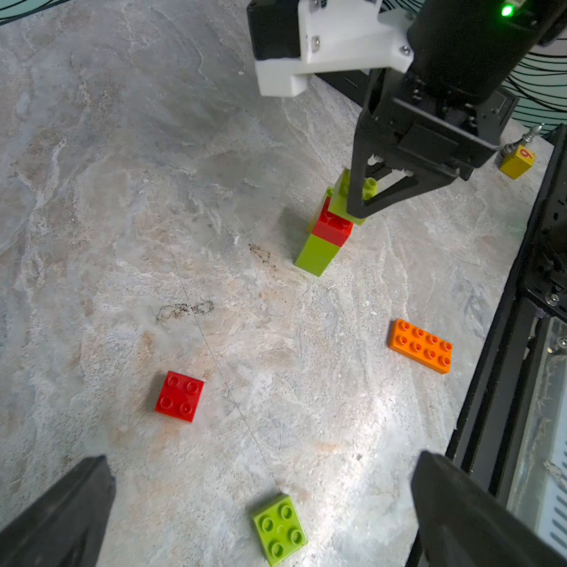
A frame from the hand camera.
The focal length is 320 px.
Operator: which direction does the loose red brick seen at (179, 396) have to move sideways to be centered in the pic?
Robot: right
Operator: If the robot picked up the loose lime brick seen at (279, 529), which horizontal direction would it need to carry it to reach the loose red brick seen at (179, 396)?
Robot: left
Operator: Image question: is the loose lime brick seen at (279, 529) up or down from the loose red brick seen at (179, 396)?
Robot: down
